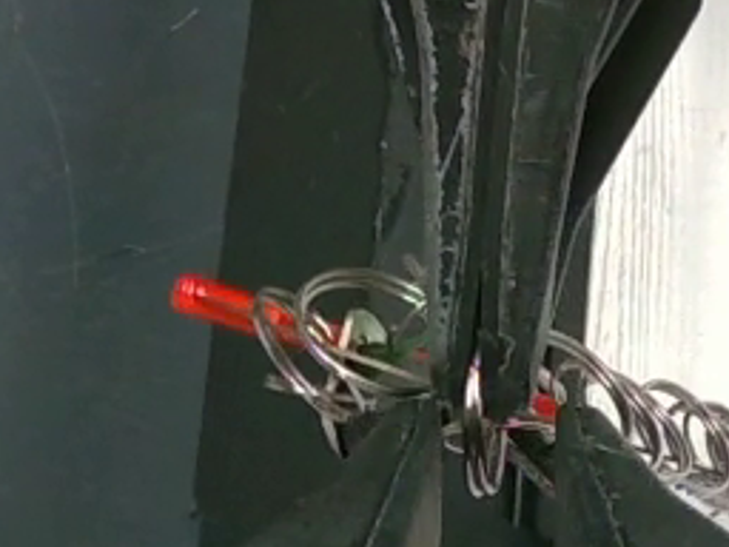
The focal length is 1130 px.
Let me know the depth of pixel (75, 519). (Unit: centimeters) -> 49 centimeters
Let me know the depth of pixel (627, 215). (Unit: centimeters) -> 42 centimeters
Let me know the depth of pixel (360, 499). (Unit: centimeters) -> 11 centimeters
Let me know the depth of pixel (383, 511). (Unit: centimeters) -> 10 centimeters
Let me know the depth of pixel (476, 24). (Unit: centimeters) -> 12 centimeters
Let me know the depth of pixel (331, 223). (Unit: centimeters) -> 47 centimeters
